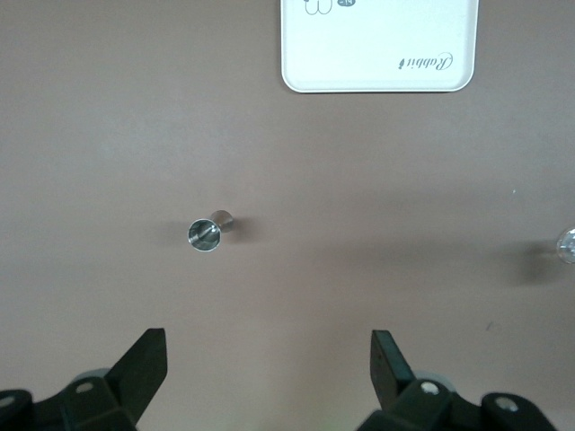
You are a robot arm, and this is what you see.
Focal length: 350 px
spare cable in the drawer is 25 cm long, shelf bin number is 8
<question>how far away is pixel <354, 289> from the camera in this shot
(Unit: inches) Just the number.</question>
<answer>24.6</answer>
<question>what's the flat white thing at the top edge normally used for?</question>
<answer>It looks like a tray, normally used for holding or carrying small items.</answer>
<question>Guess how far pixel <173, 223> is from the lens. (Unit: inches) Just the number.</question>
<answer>23.9</answer>
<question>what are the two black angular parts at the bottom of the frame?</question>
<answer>The gripper's fingers</answer>
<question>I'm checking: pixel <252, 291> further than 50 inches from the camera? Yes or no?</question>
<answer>No</answer>
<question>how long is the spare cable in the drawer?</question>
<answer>The spare cable is 25 cm long.</answer>
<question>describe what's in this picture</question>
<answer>A plain greyish surface with a white rounded-corner tray at the top, a small shiny metal piece near the middle left, a clear faceted object cut off at the right edge, and two black gripper fingers at the bottom.</answer>
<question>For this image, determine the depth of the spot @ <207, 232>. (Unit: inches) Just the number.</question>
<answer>20.1</answer>
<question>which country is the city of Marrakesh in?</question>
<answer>Morocco</answer>
